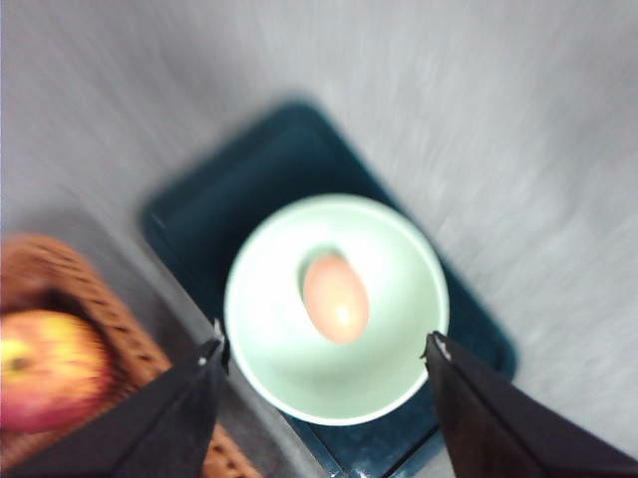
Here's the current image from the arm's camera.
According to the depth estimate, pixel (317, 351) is 32.5 cm from the camera.
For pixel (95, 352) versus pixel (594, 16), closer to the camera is pixel (95, 352).
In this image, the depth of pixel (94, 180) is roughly 33.5 cm.
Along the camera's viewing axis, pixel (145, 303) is 32.6 cm out.
